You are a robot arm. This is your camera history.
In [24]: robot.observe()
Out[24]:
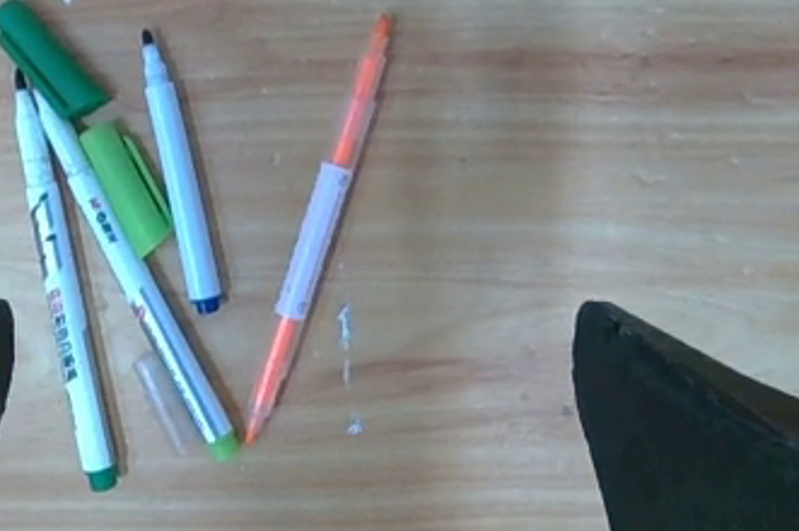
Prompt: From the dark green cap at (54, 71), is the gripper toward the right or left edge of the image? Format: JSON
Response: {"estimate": "right"}

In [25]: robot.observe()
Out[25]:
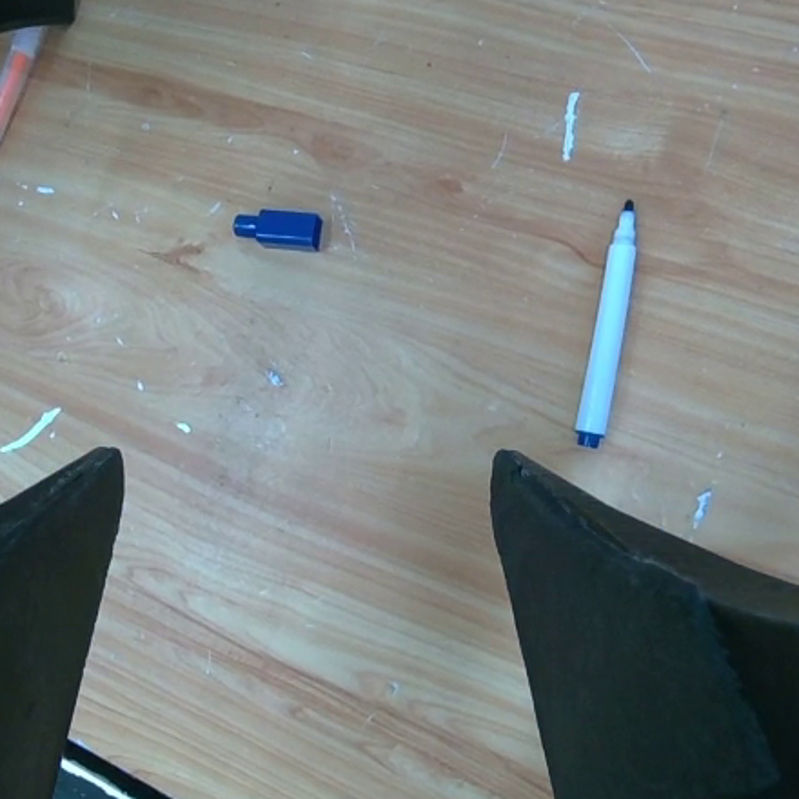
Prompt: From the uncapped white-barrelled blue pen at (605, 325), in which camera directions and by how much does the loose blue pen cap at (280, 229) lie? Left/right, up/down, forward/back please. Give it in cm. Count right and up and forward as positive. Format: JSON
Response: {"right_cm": -11.3, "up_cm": 3.8, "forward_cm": 2.8}

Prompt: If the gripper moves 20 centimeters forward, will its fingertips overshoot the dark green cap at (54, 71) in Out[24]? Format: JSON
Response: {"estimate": true}

